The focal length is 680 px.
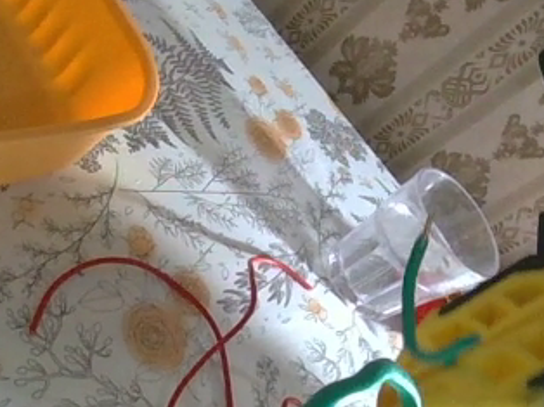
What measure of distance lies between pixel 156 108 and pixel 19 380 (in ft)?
0.72

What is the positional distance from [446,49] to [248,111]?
0.22 m

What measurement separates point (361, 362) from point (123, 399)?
19.2 cm

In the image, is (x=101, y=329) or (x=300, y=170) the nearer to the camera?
(x=101, y=329)

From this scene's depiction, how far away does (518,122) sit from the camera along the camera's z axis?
2.051 feet

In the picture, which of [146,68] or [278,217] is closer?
[146,68]

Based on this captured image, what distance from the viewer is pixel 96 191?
36.9 centimetres

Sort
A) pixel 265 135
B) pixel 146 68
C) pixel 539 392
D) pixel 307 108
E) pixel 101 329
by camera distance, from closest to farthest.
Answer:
pixel 539 392 < pixel 101 329 < pixel 146 68 < pixel 265 135 < pixel 307 108

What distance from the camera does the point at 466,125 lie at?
0.65 meters

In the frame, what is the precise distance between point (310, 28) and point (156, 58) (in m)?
0.24

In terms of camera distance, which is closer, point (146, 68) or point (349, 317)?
point (146, 68)

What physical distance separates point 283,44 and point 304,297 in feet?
0.89

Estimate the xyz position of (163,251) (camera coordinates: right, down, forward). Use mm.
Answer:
(-62, 28, 380)

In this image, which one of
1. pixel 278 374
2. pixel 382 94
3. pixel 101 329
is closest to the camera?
pixel 101 329

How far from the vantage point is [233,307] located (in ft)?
1.29

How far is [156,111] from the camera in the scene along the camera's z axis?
17.50 inches

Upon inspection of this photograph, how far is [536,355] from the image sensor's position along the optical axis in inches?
6.61

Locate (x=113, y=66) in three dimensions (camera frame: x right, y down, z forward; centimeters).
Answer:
(-8.6, -7.3, 36.2)

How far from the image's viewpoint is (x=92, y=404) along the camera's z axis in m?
0.30

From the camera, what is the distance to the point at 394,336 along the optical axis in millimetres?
494

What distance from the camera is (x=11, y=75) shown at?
0.37 m

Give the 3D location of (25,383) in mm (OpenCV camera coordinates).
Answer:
(-106, 78, 280)

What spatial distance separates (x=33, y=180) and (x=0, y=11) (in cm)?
11.3
